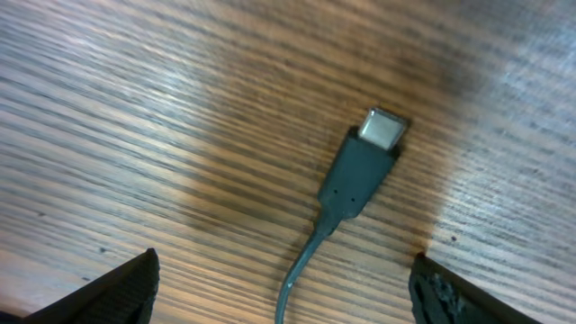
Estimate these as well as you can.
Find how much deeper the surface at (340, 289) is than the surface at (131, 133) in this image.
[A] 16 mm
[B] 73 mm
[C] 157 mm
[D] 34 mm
D
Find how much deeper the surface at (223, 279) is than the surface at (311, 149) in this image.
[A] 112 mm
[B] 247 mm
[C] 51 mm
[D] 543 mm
C
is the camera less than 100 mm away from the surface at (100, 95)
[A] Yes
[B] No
A
